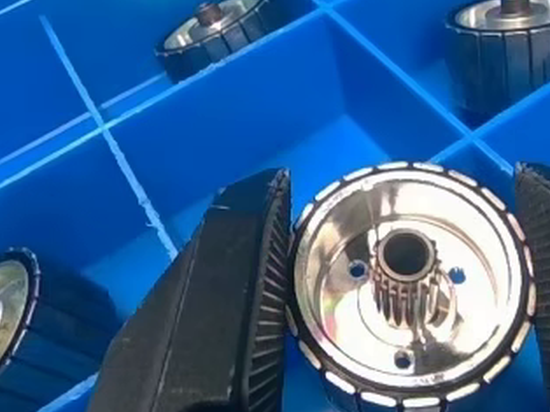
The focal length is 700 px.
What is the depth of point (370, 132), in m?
0.168
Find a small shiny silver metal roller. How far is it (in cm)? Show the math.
Pixel: (410, 293)
Endpoints: (318, 195), (497, 374)
Size in pixels = √((497 - 318)² + (374 - 195)²) = 253 px
Physical size ≈ 3.5 cm
Depth = focal length × physical size / size in pixels = 700 × 3.5 / 253 = 9.7 cm
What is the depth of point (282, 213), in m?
0.096
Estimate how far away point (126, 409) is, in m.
0.059
